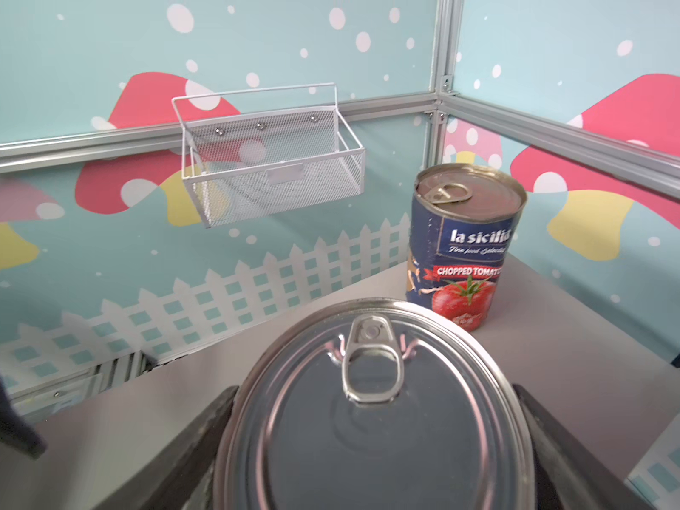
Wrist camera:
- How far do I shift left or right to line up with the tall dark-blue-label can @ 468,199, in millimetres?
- right 63 mm
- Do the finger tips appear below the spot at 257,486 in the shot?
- no
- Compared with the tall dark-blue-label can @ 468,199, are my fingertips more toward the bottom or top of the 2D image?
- bottom
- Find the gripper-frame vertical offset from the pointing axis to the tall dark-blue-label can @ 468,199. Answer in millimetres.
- up 27 mm
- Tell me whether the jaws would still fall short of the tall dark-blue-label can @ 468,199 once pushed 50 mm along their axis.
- yes
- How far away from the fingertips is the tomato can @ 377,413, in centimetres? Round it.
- about 1 cm
